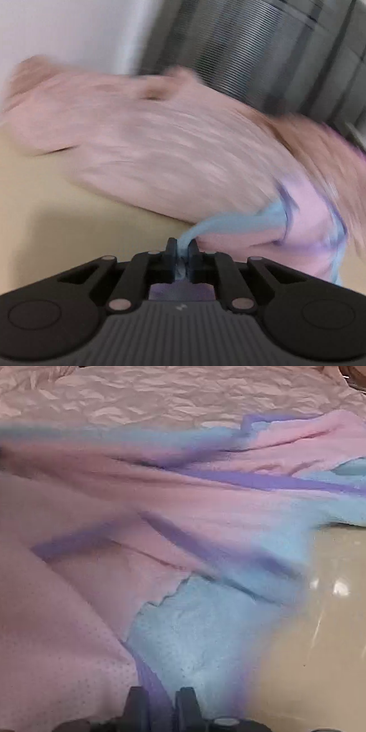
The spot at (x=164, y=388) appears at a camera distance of 55.6 centimetres.
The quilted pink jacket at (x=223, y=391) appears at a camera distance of 56.2 centimetres.
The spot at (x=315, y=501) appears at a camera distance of 29.8 centimetres.
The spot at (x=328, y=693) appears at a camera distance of 18.4 centimetres.
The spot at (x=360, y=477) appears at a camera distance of 32.6 centimetres.
